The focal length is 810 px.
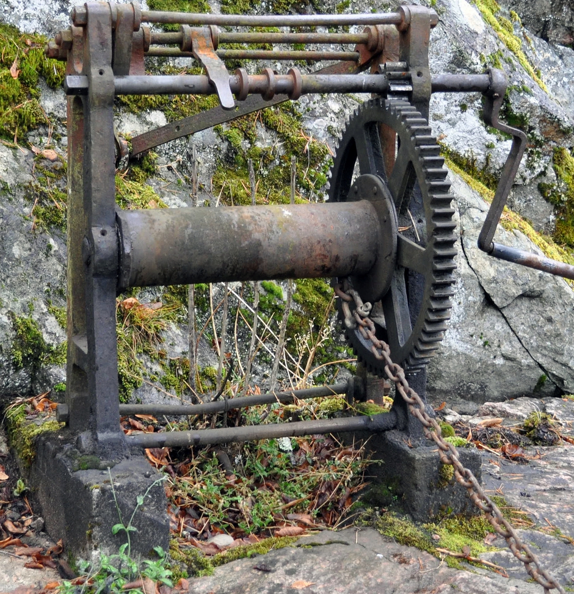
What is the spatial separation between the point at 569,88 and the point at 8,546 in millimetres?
6714

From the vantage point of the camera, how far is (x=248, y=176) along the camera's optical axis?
5215 millimetres

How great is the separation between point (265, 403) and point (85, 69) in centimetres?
171

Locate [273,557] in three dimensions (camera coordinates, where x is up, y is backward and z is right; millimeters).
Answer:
(-973, -3074, -51)

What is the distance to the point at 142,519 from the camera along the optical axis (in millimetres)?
2935

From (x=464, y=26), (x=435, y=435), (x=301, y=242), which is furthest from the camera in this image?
(x=464, y=26)

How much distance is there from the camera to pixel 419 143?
3.06m

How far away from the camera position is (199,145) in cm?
511

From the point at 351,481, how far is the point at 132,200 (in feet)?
6.79

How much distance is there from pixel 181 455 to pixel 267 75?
1777mm

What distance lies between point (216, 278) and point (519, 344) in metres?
2.81

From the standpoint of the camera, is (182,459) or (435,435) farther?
(182,459)

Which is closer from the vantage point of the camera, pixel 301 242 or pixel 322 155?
pixel 301 242

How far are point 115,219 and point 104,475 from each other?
949 mm

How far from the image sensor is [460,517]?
3.37 metres

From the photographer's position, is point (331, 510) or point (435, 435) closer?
point (435, 435)

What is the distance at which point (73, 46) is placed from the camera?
326cm

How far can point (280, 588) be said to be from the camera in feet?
9.36

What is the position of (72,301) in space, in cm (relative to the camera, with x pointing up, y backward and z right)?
(-2, -346, -91)

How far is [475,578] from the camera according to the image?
9.37ft

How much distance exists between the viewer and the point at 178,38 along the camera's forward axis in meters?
3.25

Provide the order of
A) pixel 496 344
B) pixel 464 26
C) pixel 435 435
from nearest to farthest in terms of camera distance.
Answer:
pixel 435 435 < pixel 496 344 < pixel 464 26

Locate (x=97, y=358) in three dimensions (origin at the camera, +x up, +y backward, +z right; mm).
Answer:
(-231, -3105, -719)
